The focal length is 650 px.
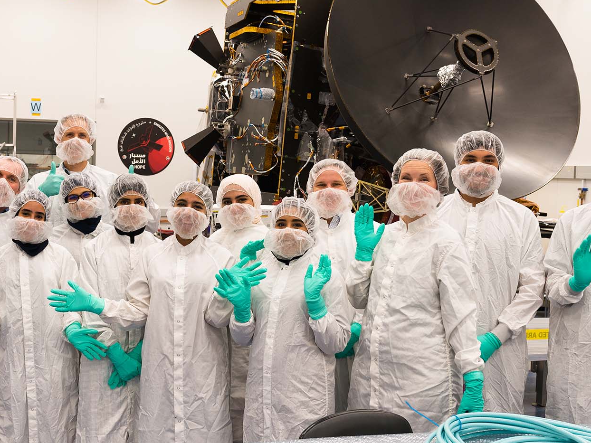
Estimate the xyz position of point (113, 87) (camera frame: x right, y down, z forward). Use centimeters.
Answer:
(-274, -202, 969)

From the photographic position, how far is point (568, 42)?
7374mm

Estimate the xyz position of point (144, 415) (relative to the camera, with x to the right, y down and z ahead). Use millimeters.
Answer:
(-528, 677, 2239)

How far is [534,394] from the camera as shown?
451 centimetres

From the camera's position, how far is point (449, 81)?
3.32m

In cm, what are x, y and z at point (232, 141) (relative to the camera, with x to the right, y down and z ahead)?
(-42, -52, 428)

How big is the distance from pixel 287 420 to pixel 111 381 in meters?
0.65

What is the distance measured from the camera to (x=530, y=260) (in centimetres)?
258

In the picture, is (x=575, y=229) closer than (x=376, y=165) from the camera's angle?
Yes

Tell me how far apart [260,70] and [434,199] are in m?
1.89

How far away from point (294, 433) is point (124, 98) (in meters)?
8.40

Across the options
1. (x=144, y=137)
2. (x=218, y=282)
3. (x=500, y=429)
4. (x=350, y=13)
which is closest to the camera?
(x=500, y=429)

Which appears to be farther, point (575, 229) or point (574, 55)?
point (574, 55)

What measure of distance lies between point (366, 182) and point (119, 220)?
1637 mm

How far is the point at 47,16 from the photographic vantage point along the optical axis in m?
9.36

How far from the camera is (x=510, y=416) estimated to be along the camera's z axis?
1518 millimetres

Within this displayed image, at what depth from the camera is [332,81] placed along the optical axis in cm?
313

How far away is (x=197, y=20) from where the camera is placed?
33.1 ft

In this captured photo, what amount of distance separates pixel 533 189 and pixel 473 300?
58.1 inches

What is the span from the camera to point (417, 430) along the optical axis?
223 cm

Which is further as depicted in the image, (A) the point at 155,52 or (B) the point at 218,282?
(A) the point at 155,52

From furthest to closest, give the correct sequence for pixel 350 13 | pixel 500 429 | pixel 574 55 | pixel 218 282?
pixel 574 55 > pixel 350 13 > pixel 218 282 > pixel 500 429

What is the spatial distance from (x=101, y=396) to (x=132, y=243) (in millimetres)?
574
